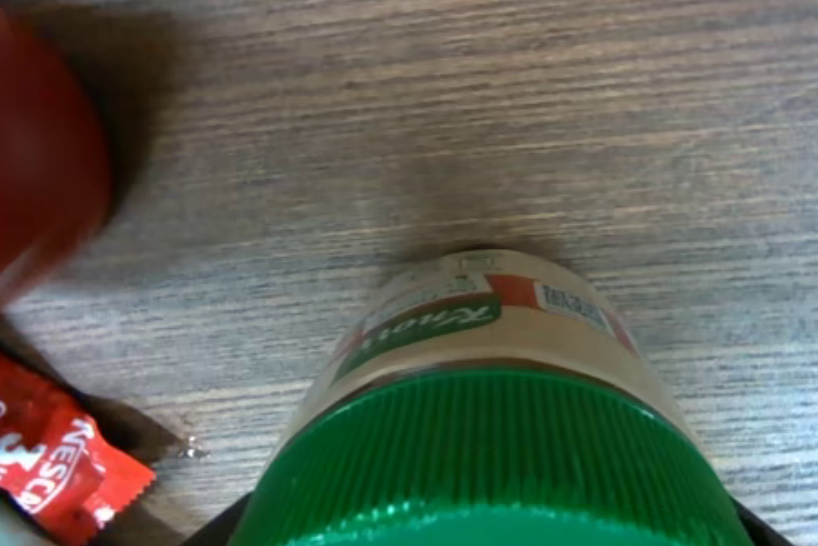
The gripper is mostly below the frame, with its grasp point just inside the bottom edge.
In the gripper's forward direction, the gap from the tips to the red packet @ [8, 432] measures 3 centimeters.
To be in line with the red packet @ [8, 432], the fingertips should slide 10 centimeters to the left.
